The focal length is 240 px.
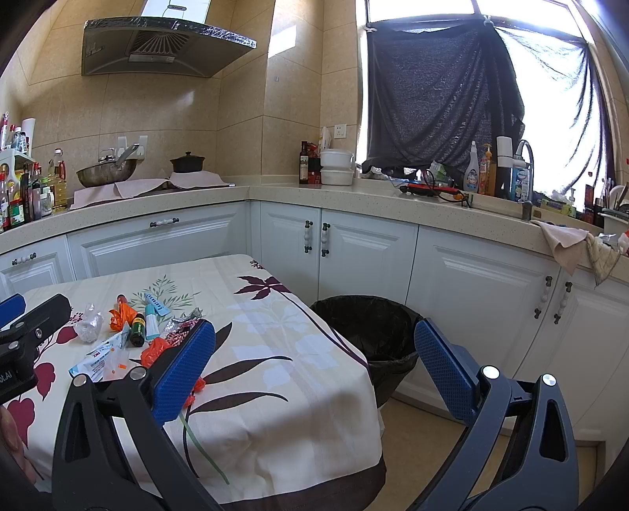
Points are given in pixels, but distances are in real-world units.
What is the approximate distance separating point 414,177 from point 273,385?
44.55 inches

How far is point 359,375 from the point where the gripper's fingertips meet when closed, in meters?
0.188

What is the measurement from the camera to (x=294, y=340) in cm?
33.0

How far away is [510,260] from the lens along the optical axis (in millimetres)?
467

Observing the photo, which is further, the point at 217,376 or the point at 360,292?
the point at 360,292

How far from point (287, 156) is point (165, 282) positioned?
97.2cm

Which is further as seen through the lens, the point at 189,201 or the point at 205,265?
the point at 189,201

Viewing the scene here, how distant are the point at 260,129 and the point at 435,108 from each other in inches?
36.20

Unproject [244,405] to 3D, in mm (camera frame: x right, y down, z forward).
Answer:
(-76, 162, 214)

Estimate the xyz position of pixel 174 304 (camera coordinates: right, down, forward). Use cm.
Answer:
(-26.5, 9.5, 39.5)

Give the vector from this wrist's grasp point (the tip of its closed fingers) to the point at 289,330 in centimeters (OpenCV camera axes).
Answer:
(-4.0, 7.9, 22.4)

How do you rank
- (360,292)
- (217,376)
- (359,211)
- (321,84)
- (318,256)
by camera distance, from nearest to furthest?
1. (217,376)
2. (359,211)
3. (360,292)
4. (318,256)
5. (321,84)

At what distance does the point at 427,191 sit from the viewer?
860 millimetres

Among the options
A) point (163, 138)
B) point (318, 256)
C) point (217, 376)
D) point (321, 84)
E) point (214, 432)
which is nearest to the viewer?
point (214, 432)

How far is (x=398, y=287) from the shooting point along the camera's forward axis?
703 mm

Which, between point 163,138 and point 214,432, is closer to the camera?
point 214,432

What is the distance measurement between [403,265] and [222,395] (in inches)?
23.44

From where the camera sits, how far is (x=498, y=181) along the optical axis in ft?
2.821

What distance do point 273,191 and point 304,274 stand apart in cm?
34.6

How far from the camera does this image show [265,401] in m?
0.223

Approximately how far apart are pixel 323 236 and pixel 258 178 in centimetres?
54.5

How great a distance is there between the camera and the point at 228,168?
4.293 ft

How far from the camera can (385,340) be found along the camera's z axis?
0.581 meters

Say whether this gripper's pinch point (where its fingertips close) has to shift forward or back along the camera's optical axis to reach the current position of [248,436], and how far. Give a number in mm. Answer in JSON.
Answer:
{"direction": "forward", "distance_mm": 51}

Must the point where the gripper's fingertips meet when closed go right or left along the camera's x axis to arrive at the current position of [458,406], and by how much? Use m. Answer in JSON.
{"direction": "right", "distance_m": 0.051}

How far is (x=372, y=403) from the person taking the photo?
0.891 ft

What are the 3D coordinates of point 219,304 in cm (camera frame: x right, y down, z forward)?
(-17.4, 9.2, 41.2)
